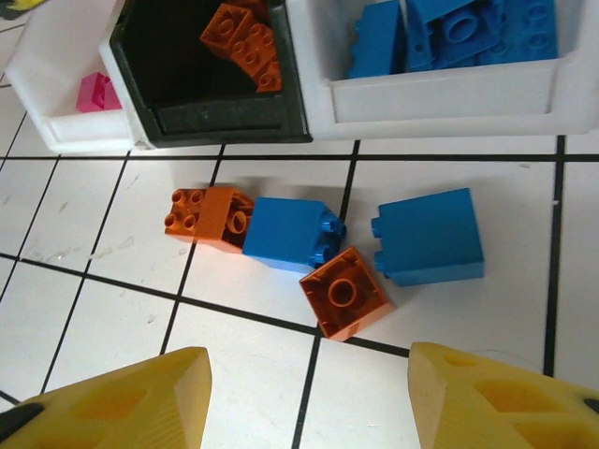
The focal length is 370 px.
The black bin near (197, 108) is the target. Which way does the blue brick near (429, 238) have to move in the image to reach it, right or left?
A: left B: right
A
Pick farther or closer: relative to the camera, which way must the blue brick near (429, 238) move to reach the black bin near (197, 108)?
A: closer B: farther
B
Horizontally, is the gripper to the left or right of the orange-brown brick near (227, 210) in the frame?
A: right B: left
A
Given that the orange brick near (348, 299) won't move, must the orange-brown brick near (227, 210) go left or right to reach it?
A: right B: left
A
